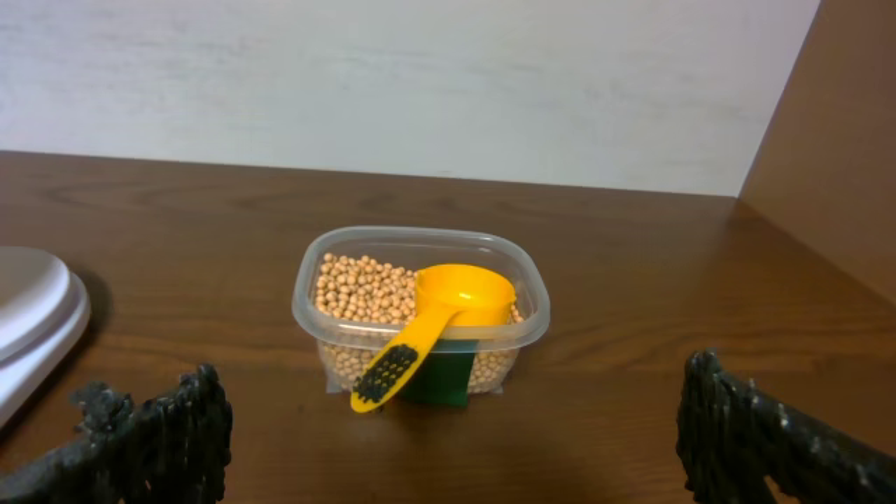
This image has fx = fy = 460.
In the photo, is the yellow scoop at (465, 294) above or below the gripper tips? In the photo, the yellow scoop at (465, 294) is above the gripper tips.
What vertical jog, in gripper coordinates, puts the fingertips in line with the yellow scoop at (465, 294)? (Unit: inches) It's 3.3 in down in the gripper's frame.
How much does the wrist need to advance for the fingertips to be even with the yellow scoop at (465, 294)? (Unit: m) 0.196 m ahead.
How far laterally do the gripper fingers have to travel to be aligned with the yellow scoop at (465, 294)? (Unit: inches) Around 0.5 in to the right.
